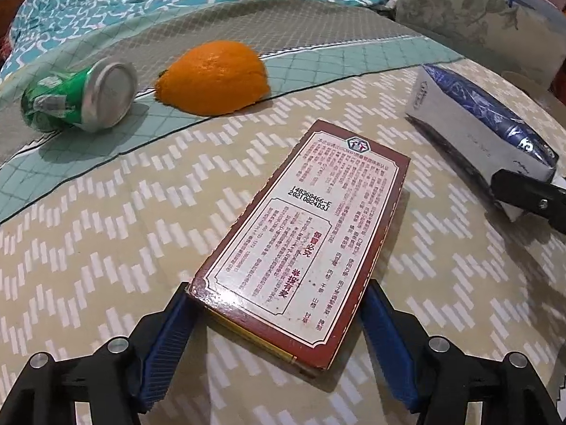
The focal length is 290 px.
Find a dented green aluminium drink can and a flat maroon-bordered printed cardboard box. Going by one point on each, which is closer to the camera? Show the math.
Dented green aluminium drink can: at (80, 101), depth ≈ 15.3 cm
Flat maroon-bordered printed cardboard box: at (304, 240), depth ≈ 11.5 cm
Compare the depths: 11.5 < 15.3
Closer: flat maroon-bordered printed cardboard box
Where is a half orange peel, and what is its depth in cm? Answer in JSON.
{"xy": [213, 78], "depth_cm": 19.2}
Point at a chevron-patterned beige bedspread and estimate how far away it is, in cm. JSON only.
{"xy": [48, 277], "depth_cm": 12.2}
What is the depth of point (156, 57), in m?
0.303
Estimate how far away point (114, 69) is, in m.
0.168
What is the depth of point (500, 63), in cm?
42.0
